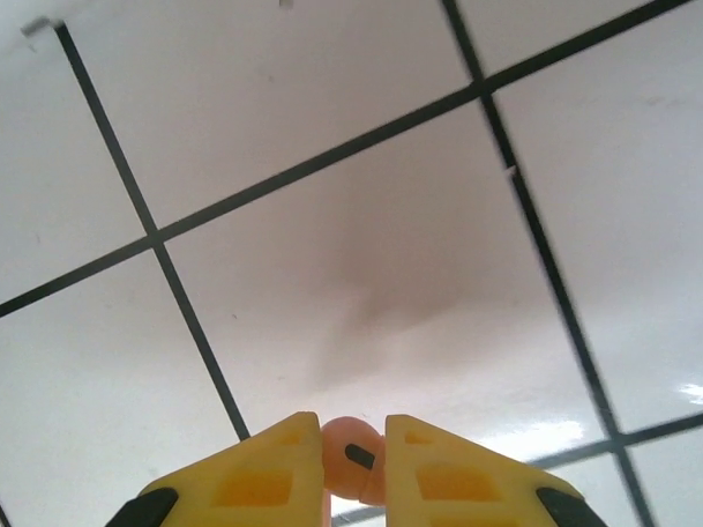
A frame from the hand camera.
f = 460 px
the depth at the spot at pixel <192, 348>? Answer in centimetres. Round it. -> Maybe 14 centimetres.
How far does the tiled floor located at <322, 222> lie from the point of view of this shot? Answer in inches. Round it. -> 5 inches.
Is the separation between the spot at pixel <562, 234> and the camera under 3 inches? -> No.
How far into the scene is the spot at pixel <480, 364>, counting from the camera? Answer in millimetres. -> Looks like 124 millimetres.
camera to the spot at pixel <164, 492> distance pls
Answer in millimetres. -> Its depth is about 62 millimetres.
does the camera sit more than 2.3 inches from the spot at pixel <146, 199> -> Yes.
